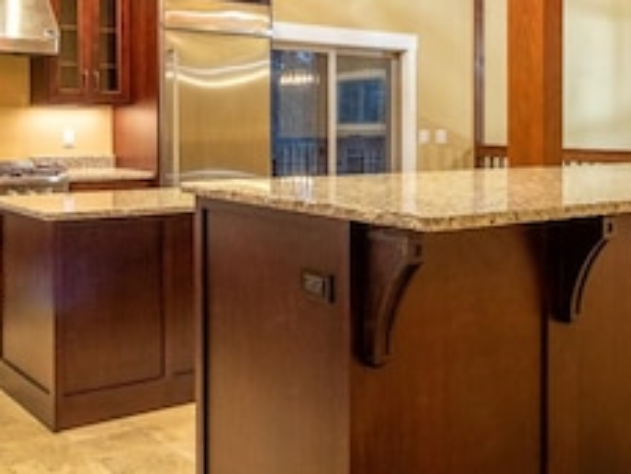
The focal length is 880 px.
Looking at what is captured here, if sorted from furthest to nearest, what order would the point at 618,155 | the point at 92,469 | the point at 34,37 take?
1. the point at 618,155
2. the point at 34,37
3. the point at 92,469

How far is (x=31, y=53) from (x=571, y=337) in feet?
13.0

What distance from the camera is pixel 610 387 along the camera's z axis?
279 cm

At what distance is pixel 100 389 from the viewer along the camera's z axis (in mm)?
3650

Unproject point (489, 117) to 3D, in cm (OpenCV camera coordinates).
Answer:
(168, -119, 869)

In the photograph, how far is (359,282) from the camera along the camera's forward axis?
2.03m

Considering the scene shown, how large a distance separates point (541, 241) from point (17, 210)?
2198 mm

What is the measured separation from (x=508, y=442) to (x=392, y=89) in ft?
19.2

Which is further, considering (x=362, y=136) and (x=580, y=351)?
(x=362, y=136)

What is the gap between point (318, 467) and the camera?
7.22 feet

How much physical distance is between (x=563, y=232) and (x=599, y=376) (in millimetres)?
518

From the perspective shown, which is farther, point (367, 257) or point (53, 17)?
point (53, 17)

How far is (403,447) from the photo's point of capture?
7.26 ft

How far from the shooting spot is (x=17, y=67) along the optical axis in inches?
222

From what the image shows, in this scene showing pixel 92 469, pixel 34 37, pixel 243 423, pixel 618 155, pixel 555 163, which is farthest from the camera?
pixel 618 155

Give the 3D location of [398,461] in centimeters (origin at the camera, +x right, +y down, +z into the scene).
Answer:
(19, 51, 220)

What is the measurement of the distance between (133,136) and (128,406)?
2609 mm

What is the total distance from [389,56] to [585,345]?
5.65 meters

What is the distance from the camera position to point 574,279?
8.13ft

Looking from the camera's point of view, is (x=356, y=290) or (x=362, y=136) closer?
(x=356, y=290)

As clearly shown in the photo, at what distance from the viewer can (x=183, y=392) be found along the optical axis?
3907 mm

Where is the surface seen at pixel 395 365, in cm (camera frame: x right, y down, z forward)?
(18, 29, 216)

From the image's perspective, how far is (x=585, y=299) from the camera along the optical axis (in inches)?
104
